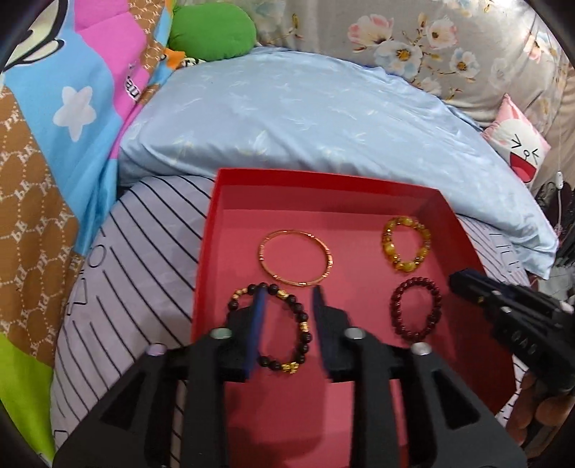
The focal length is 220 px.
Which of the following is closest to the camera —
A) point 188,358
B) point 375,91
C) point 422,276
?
point 188,358

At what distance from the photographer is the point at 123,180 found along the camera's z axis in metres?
0.223

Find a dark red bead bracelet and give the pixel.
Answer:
(436,313)

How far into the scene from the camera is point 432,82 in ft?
2.244

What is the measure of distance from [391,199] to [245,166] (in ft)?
0.522

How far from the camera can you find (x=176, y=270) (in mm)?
163

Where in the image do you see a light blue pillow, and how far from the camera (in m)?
[306,119], 0.276 m

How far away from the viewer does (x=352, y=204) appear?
216mm

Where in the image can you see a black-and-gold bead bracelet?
[303, 323]

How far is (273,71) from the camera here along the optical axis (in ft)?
1.493

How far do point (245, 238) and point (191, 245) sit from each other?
0.049m

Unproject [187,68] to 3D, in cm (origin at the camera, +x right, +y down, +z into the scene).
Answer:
(-27.5, -45.5, 43.5)

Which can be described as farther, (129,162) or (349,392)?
(129,162)

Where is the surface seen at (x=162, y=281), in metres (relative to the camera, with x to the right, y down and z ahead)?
(-0.101, 0.038, 0.155)

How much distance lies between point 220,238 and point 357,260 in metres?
0.123

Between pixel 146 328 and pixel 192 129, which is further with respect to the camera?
pixel 192 129

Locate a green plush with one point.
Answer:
[212,32]

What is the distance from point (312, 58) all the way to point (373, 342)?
2.971 feet

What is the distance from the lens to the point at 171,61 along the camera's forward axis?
37.4 cm

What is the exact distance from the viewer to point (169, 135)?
0.713 ft

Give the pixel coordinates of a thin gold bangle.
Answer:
(325, 248)

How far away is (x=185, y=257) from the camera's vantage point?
0.566 feet

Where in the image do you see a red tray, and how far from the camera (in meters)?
(323,180), 0.192 meters
